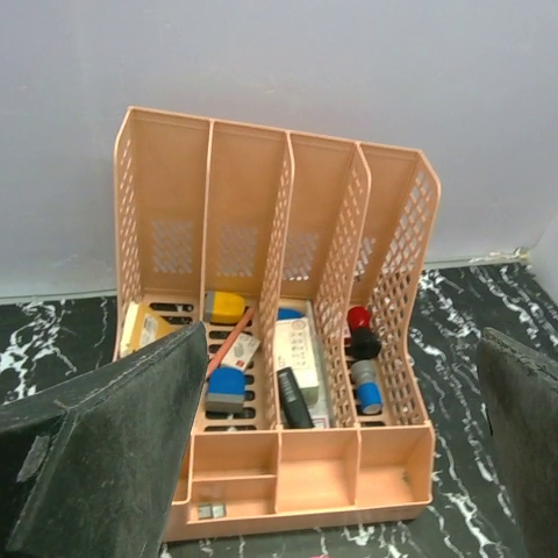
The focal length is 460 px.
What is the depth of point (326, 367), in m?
0.58
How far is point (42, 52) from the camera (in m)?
0.44
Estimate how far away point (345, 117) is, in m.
0.61
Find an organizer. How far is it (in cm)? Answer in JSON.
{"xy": [281, 217], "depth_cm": 48.8}
